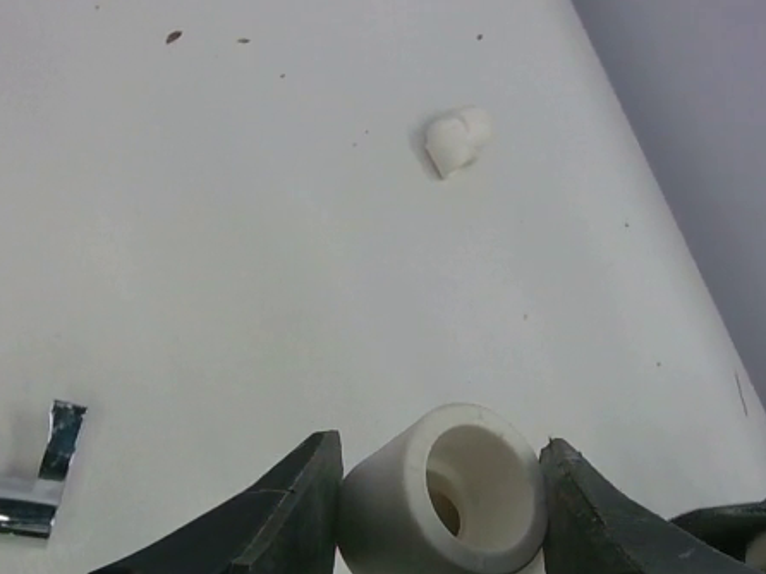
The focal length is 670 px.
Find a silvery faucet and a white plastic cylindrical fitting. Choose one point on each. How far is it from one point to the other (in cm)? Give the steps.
Silvery faucet: at (9, 506), depth ≈ 29.0 cm
White plastic cylindrical fitting: at (449, 463), depth ≈ 13.9 cm
Offset in the image plane ≈ 19.2 cm
Depth offset = 29.0 - 13.9 = 15.1 cm
Straight-line distance = √(offset in the image plane² + depth offset²) = √(19.2² + 15.1²) = 24.4 cm
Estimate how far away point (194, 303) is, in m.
0.395
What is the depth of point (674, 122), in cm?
78.1
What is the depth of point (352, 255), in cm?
47.5
